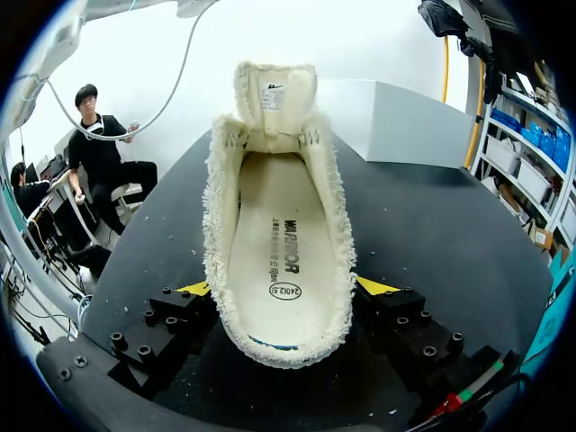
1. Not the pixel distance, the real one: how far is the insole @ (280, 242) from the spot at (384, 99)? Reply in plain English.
About 11.0in.
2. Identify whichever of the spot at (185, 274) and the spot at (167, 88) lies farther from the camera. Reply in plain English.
The spot at (167, 88) is further.
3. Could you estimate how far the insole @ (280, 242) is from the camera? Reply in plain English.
The depth is 4.6in.
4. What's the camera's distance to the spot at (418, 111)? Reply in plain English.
Roughly 9.6in from the viewpoint.
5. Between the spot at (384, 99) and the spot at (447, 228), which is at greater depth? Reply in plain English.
I think the spot at (384, 99).
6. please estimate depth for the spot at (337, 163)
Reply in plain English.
About 11.5in.
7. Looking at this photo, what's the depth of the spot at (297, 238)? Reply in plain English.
I'd say 4.7in.
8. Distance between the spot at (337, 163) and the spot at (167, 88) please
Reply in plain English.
~62.7in
